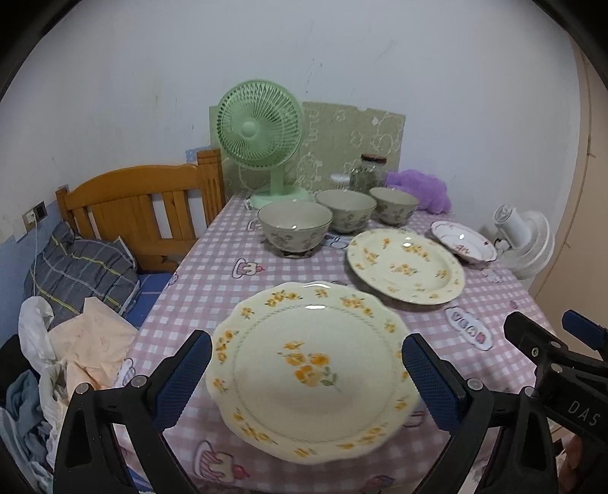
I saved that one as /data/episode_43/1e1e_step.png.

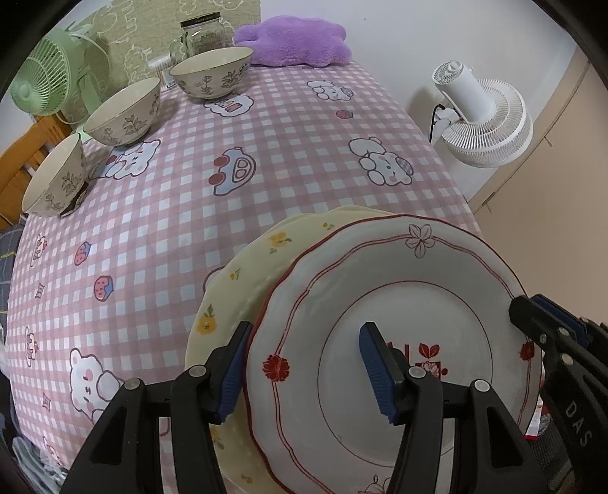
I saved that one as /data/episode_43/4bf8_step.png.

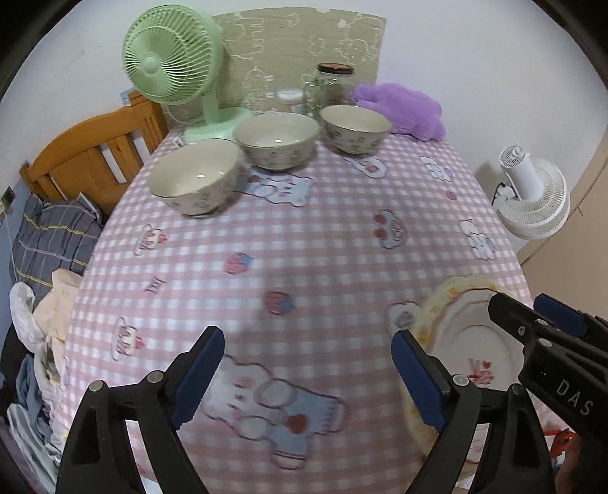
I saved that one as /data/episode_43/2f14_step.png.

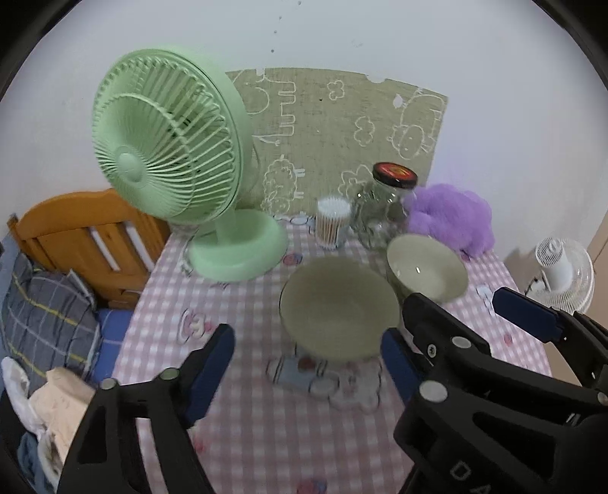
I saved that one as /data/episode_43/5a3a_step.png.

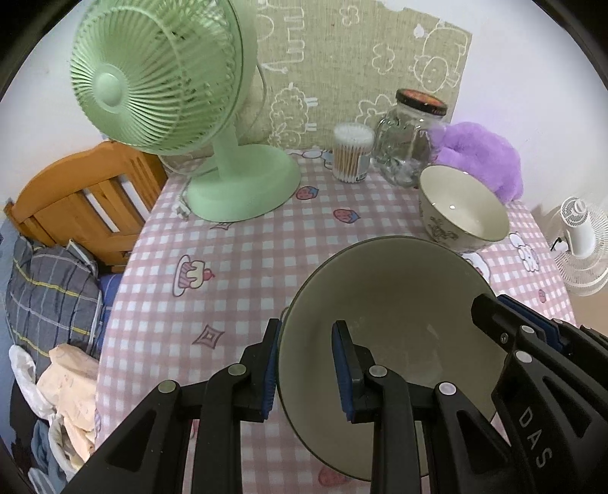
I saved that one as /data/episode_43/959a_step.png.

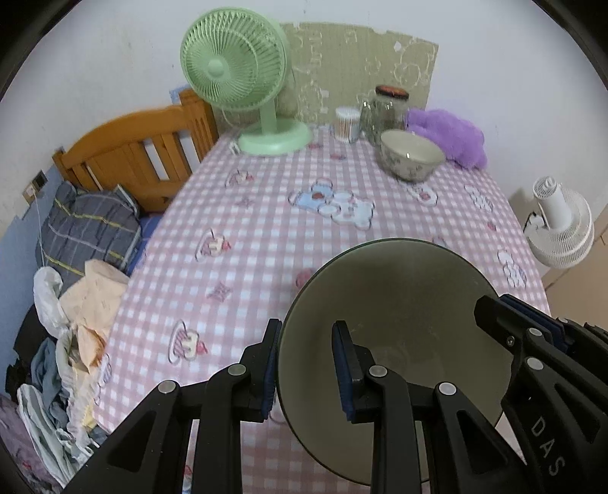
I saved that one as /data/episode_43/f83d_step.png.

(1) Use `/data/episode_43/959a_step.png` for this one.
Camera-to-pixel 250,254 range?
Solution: 25.6 centimeters.
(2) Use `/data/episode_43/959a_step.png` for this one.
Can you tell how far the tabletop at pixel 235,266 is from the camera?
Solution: 24.8 centimeters.
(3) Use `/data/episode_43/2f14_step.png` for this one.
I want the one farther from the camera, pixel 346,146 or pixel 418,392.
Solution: Pixel 346,146.
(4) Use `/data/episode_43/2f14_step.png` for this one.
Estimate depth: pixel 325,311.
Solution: 23.5 centimeters.
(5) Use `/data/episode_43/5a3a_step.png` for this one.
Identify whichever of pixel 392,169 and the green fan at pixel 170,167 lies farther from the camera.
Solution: Pixel 392,169.
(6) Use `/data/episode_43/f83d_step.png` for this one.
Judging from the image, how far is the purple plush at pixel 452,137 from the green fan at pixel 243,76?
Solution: 44.9 centimeters.
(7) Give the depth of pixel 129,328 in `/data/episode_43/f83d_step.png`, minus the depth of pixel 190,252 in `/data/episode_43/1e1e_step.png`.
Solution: -16.9 centimeters.
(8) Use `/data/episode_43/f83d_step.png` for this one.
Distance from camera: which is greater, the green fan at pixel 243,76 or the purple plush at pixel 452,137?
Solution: The purple plush.
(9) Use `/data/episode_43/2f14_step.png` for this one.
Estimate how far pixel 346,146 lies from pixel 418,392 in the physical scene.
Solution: 36.0 centimeters.
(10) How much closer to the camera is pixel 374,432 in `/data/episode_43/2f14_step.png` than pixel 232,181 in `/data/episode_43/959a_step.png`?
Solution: 12.3 centimeters.
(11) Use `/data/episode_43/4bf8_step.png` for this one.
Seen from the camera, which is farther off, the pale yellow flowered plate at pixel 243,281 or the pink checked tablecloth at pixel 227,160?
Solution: The pink checked tablecloth.
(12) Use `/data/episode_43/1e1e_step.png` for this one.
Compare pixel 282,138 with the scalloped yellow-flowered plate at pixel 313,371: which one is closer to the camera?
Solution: The scalloped yellow-flowered plate at pixel 313,371.
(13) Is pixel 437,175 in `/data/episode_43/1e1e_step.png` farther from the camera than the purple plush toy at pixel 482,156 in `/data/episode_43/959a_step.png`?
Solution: Yes.
